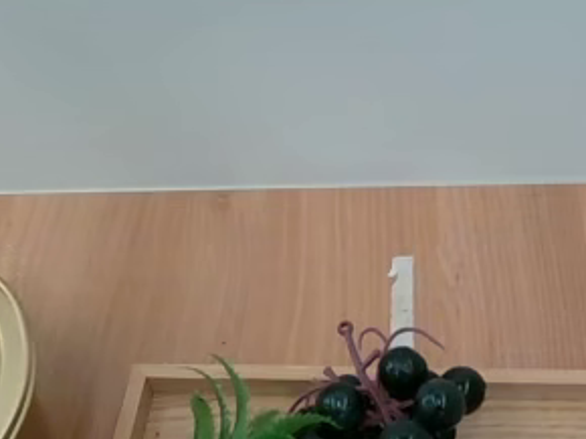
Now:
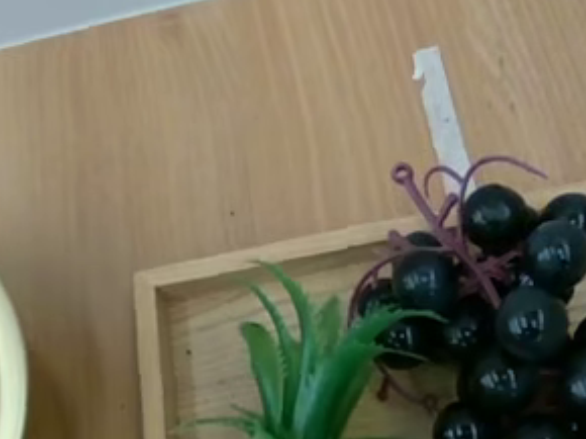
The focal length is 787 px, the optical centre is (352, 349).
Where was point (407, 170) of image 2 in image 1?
[348, 326]
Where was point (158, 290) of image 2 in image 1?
[148, 380]
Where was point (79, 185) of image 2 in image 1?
[116, 297]
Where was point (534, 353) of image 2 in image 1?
out of view
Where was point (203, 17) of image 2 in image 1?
[246, 200]
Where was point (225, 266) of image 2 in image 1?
[203, 373]
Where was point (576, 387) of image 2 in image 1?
out of view
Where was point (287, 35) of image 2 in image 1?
[304, 226]
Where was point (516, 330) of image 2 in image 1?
out of view
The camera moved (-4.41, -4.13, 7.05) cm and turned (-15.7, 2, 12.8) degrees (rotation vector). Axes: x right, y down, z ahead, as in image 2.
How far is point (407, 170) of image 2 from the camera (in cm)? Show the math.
Same point in image 1: (348, 326)
Lens distortion: small
Corrected for the turn = (348, 326) rotated by (15.7, -2, -12.8) degrees = (290, 109)
Shift in x = 290 − 407 = -117 px
Pixels from centre = 290 − 352 = -62 px
Depth = (focal length × move right − pixels from centre × move ahead) ÷ shift = (787 × (-4.41) − (-62) × 7.05) ÷ (-117) = (-3470.67 − (-437.1)) ÷ (-117) = -3033.57 ÷ (-117) = 25.9 cm
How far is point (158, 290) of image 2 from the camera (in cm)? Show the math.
Same point in image 1: (148, 380)
Lens distortion: small
Corrected for the turn = (148, 380) rotated by (15.7, -2, -12.8) degrees = (102, 212)
Shift in y = 212 − 290 = -78 px
Pixels from centre = 212 − 349 = -137 px
Depth = (focal length × move down − pixels from centre × move ahead) ÷ shift = (787 × (-4.13) − (-137) × 7.05) ÷ (-78) = (-3250.31 − (-965.85)) ÷ (-78) = -2284.46 ÷ (-78) = 29.3 cm
